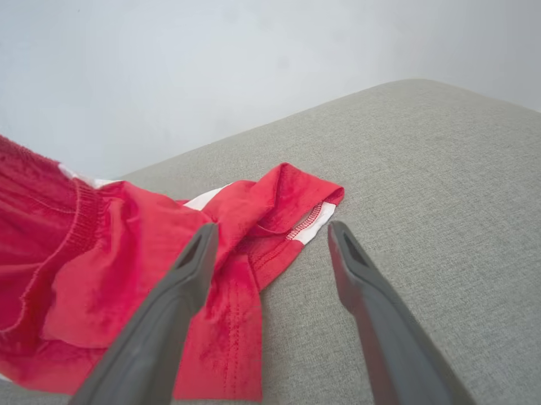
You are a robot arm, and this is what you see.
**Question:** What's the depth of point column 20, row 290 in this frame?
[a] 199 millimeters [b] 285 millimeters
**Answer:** a

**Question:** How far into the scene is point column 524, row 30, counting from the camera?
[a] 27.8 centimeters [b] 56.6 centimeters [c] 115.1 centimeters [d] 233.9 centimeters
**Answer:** b

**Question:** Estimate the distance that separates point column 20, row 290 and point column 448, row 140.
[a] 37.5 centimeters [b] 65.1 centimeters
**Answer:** a

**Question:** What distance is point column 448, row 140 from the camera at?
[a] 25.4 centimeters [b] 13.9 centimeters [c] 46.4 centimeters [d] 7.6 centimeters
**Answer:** a

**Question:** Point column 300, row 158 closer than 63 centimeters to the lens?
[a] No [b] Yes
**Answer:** b

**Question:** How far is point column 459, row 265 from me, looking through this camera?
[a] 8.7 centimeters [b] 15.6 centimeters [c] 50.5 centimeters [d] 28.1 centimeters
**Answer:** b

